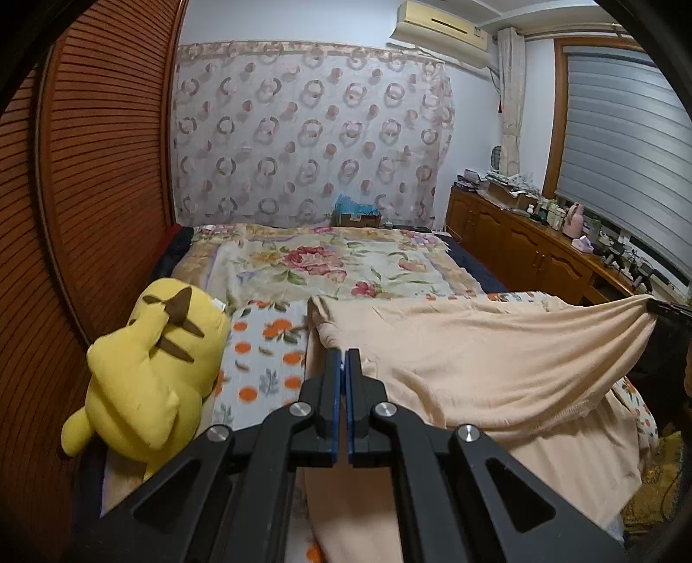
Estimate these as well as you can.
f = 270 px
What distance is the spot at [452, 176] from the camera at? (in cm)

Around 212cm.

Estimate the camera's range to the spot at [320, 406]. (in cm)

Looks like 8cm.

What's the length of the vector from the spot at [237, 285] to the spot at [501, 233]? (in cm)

Roughly 173cm in a straight line.

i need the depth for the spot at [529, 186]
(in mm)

Estimated at 1556mm.

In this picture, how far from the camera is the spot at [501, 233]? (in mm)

It's 1648mm away.

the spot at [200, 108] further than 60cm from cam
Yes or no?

yes

